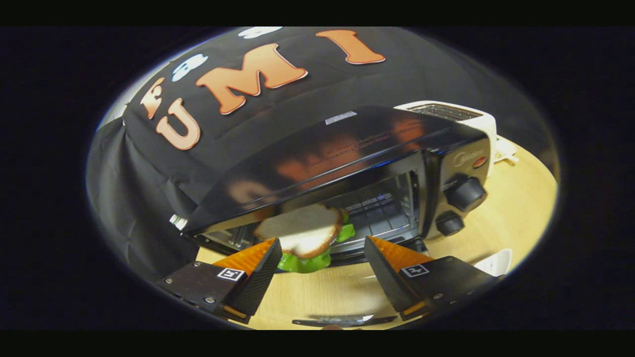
The toy sandwich near (302, 230): how much farther than the point at (224, 271)?
approximately 149 mm
The point at (368, 83): how much farther than the point at (438, 260)?
approximately 419 mm
The point at (370, 92): how much farther than the point at (214, 234)?
approximately 296 mm
Please report the distance between the lens and the point at (360, 277).
approximately 203 mm
Estimate the distance that separates the toy sandwich near (302, 230) and the point at (438, 260).
approximately 179 mm
Can you tell how far the point at (442, 248) is from the camera?
approximately 170 mm
